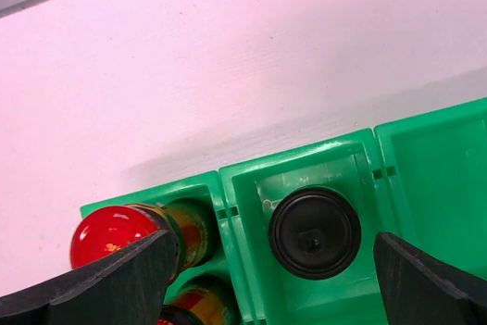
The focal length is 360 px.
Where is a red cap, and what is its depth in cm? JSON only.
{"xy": [115, 226], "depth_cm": 22.4}
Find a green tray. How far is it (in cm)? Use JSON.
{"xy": [464, 180], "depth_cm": 32.8}
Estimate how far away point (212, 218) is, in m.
0.33
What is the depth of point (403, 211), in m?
0.26
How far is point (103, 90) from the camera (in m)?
0.37
